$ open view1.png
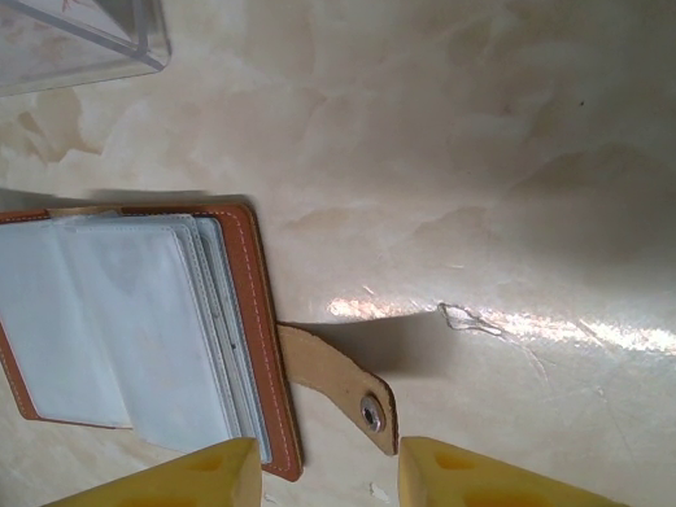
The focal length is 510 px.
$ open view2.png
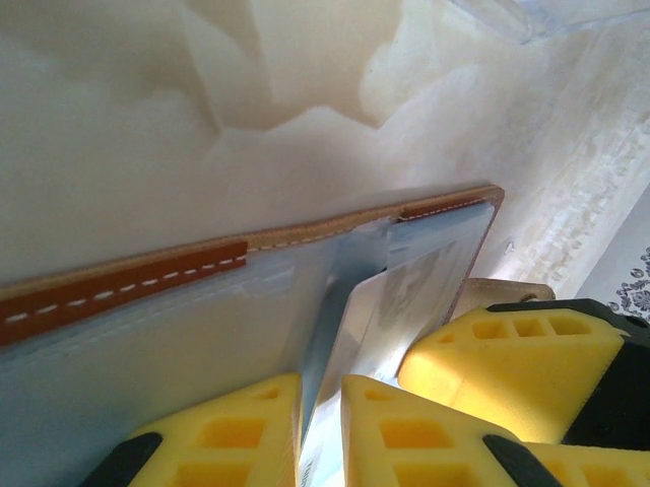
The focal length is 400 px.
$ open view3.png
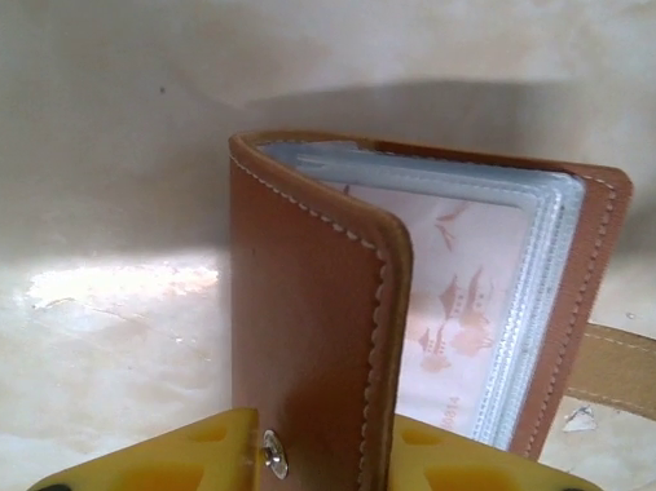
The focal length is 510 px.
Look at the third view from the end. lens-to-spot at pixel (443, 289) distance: 135 mm
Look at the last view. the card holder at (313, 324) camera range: 78 mm
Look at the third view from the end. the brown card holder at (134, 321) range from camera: 183 mm
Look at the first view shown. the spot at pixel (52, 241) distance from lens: 194 mm
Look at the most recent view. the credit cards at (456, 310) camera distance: 129 mm
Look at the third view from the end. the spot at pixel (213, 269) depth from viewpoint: 161 mm
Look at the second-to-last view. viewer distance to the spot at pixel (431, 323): 130 mm
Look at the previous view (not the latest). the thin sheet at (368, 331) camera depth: 95 mm
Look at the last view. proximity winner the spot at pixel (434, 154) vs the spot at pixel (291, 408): the spot at pixel (291, 408)
